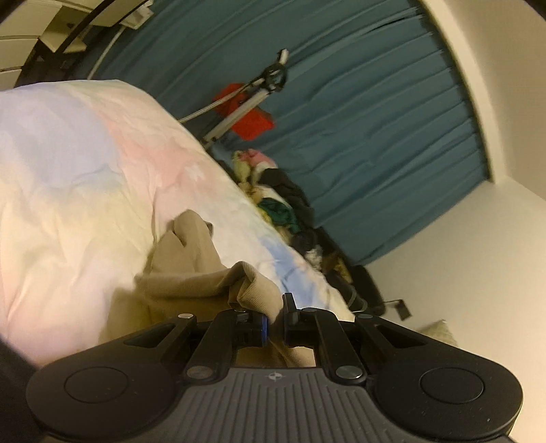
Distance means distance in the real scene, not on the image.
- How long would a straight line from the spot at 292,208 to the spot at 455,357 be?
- That's roughly 150.8 centimeters.
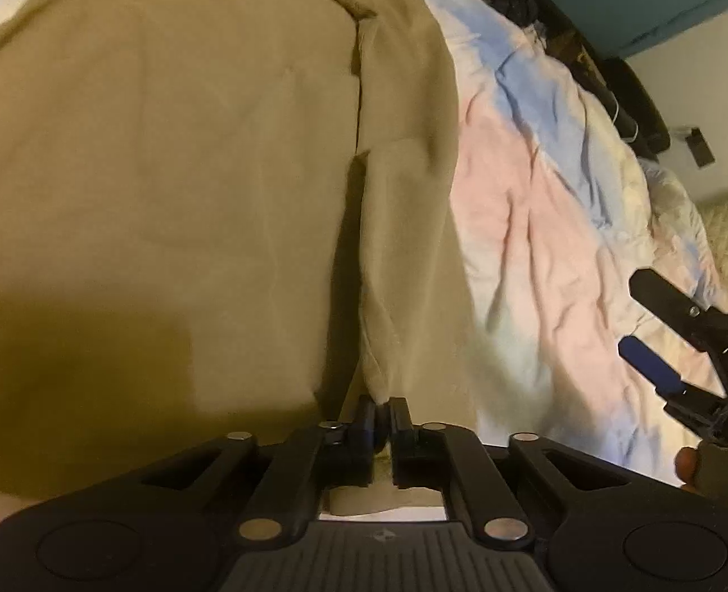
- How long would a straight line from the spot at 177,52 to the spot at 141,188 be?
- That's roughly 7.1 centimeters.
